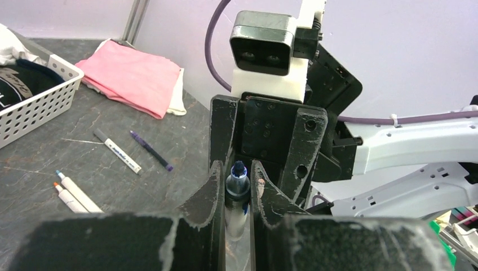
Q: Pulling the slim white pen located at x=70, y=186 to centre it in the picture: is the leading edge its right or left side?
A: right
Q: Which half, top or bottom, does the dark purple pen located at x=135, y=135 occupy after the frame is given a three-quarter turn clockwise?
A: bottom
